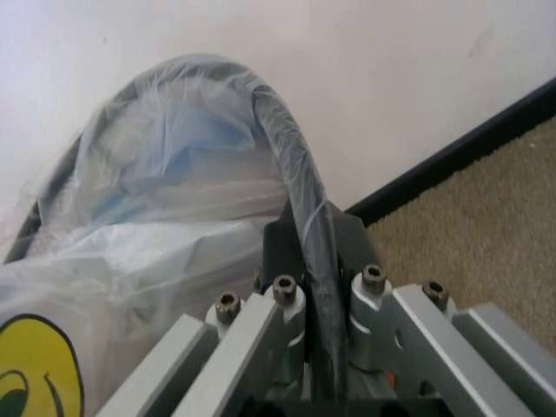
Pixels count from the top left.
In this picture, how far from the camera is the garbage bag seen at (174, 192), in cm?
about 16.5 cm

Tell me the distance between the camera and the surface at (413, 48). Use cm.
about 36.7 cm

What is the distance between the camera and the surface at (136, 208), in cm?
about 16.9 cm

